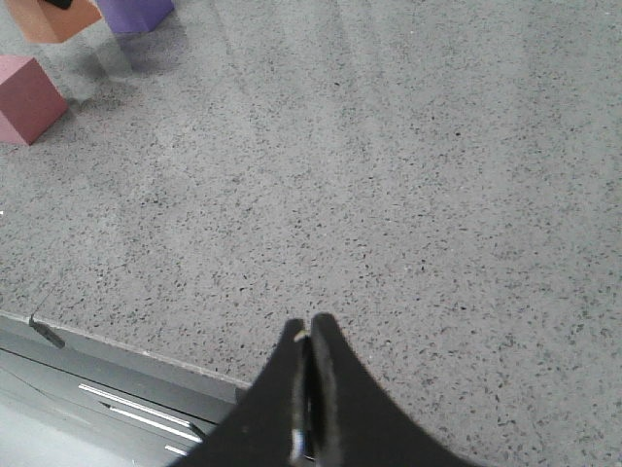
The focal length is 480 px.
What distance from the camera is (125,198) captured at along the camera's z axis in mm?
382

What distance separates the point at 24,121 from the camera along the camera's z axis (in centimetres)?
45.6

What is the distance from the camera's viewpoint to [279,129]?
40.1 cm

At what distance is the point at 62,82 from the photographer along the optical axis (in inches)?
21.22

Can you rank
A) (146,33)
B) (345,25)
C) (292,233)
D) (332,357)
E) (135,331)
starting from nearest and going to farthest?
1. (332,357)
2. (135,331)
3. (292,233)
4. (345,25)
5. (146,33)

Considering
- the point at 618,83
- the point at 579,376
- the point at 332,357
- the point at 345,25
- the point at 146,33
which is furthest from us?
the point at 146,33

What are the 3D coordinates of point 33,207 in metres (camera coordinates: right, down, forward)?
(-0.227, -0.012, 0.400)

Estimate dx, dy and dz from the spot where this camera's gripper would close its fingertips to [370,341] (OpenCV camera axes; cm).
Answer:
(3.1, 3.2, 14.2)

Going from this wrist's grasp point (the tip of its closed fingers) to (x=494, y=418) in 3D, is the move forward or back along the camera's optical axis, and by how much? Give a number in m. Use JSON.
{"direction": "forward", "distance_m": 0.104}

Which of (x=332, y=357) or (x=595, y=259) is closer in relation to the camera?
(x=332, y=357)

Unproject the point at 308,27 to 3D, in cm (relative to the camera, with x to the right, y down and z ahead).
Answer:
(0.1, -20.5, 50.8)

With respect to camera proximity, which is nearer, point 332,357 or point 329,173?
point 332,357

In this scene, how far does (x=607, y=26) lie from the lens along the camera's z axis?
397 millimetres

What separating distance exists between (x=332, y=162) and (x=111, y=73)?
12.33 inches

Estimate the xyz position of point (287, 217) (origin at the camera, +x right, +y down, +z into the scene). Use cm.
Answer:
(-1.4, -0.3, 33.2)

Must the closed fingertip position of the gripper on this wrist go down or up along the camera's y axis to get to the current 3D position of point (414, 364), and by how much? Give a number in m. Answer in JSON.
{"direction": "down", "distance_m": 0.040}

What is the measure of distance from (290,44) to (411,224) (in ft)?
0.903

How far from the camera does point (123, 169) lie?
40.8 centimetres

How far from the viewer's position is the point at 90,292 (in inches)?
12.78

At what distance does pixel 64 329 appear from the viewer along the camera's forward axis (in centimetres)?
30.9

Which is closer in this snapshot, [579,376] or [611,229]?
[579,376]

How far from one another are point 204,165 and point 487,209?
21.9 centimetres

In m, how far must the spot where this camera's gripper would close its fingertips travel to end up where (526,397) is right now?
0.154

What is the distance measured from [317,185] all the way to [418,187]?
0.072 m

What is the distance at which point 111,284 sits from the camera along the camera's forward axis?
1.068 feet

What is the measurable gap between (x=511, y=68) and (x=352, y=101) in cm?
12.9

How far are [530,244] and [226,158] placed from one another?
0.766 ft
